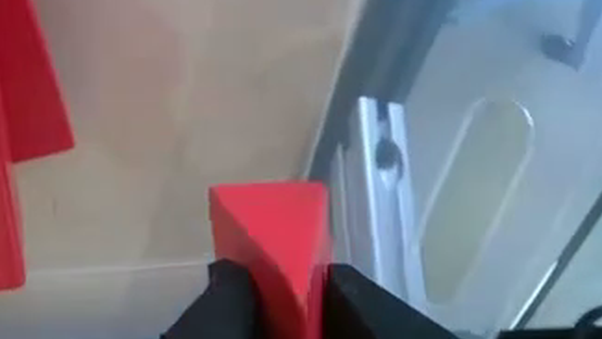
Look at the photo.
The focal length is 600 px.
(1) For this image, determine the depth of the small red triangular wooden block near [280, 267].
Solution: 8.9 centimetres.
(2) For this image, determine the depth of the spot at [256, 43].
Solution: 17.0 centimetres.
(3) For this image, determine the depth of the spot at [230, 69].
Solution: 17.2 centimetres.
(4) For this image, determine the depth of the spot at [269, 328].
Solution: 9.3 centimetres.
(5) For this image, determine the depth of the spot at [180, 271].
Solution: 20.2 centimetres.
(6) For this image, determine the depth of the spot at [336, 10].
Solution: 17.5 centimetres.
